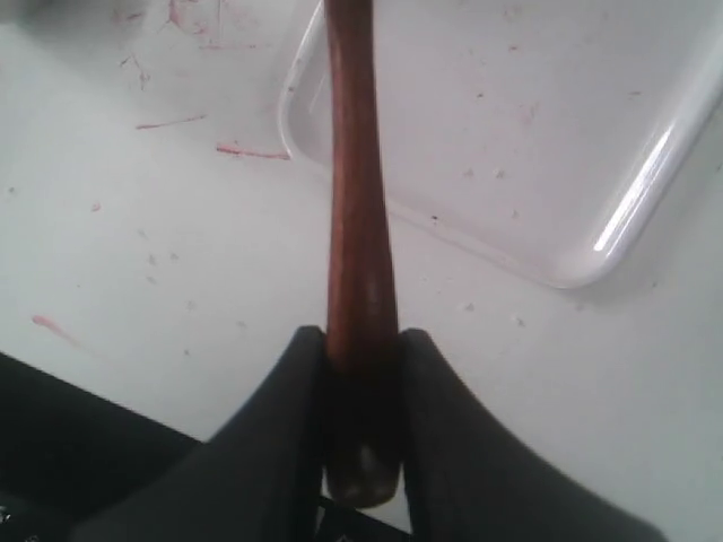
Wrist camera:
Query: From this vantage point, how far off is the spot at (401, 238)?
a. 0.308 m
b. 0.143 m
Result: a
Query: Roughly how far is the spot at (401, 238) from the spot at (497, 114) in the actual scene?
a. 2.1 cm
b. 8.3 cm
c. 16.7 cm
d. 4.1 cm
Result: b
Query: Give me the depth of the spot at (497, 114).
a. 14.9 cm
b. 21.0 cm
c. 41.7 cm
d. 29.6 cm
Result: d
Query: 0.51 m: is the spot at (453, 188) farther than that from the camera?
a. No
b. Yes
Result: a
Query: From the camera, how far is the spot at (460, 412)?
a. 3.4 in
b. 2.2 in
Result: a
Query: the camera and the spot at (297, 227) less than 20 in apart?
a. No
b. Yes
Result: b
